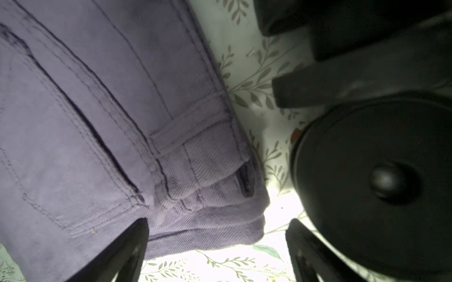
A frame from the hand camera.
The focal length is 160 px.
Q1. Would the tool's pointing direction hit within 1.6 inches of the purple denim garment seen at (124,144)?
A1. no

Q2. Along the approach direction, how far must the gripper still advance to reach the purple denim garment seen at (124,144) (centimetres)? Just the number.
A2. 3.8

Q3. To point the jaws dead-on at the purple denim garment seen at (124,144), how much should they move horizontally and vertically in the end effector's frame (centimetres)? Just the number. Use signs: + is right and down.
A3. (-6.5, -3.3)

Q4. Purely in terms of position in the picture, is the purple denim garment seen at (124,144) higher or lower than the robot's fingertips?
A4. higher

